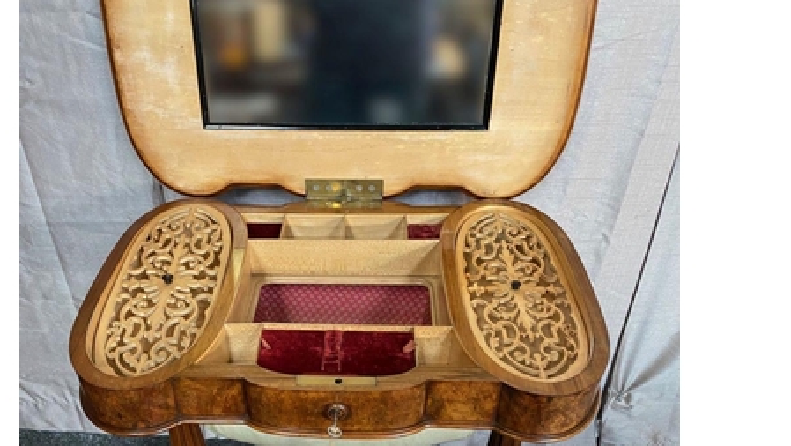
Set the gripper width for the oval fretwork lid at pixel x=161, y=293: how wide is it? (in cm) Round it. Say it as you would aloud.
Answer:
twelve centimetres
